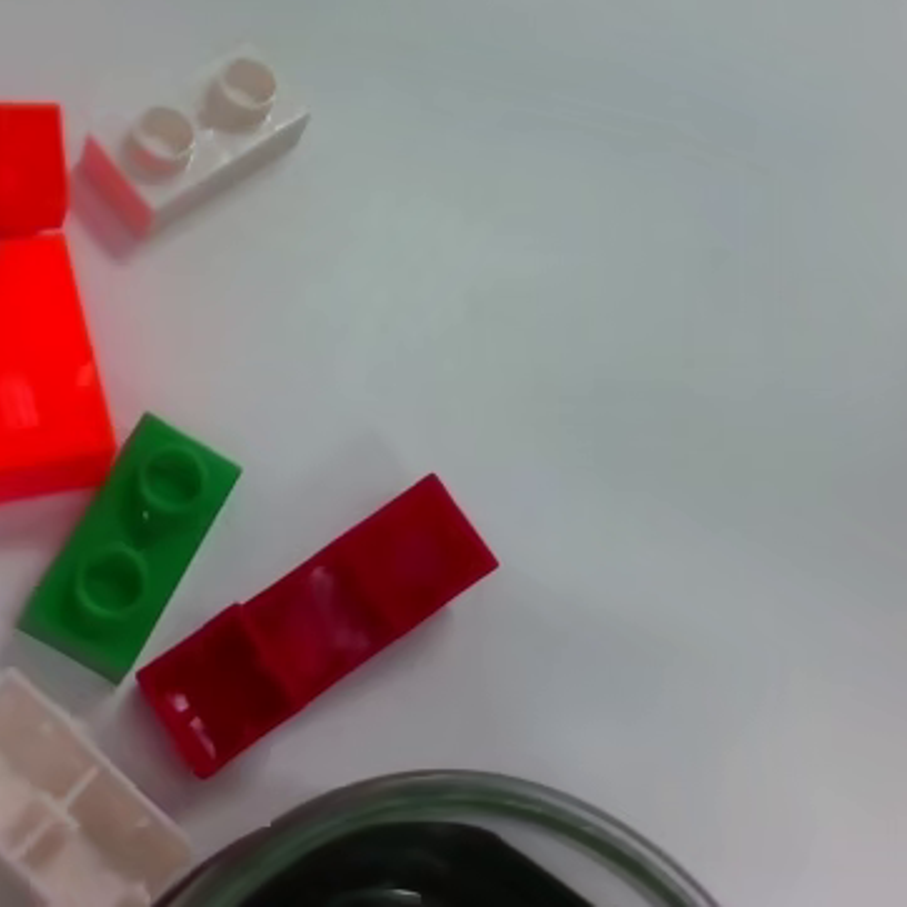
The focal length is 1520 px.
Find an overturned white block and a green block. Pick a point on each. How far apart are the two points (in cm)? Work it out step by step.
Overturned white block: at (48, 792), depth ≈ 18.1 cm
Green block: at (134, 544), depth ≈ 19.5 cm
Offset in the image plane ≈ 2.8 cm
Depth offset = 19.5 - 18.1 = 1.4 cm
Distance = sqrt(offset in the image plane^2 + depth offset^2) = sqrt(2.8^2 + 1.4^2) = 3.1 cm
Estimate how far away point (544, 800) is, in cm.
20.2
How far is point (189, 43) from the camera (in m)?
0.238
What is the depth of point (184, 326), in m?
0.218
